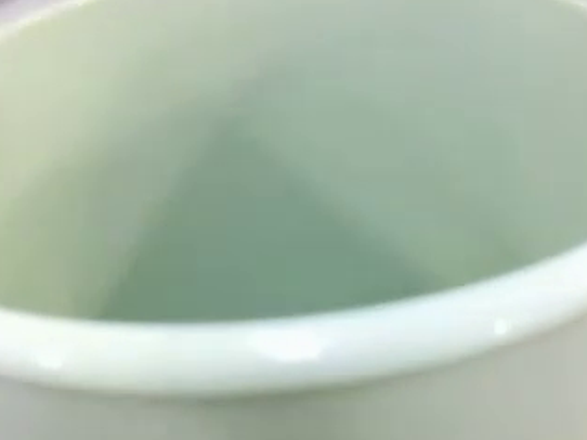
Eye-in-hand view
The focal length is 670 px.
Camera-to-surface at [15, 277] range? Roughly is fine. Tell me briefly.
0.09 m, roughly.
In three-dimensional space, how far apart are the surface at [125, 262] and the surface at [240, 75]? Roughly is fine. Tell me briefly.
approx 0.04 m
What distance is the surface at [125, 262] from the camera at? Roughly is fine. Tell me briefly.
That's 0.11 m.
